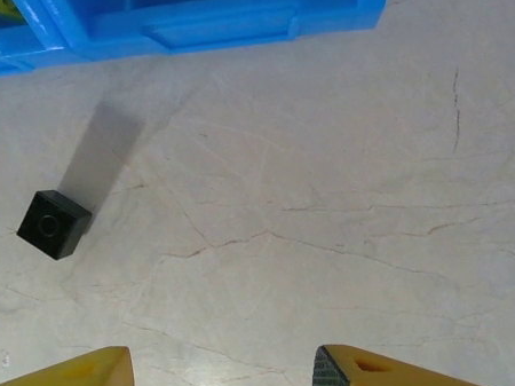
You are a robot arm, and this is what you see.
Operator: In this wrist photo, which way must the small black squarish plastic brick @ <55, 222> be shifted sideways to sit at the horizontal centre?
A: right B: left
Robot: A
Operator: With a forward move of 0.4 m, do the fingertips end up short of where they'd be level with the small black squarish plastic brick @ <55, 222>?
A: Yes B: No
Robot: B
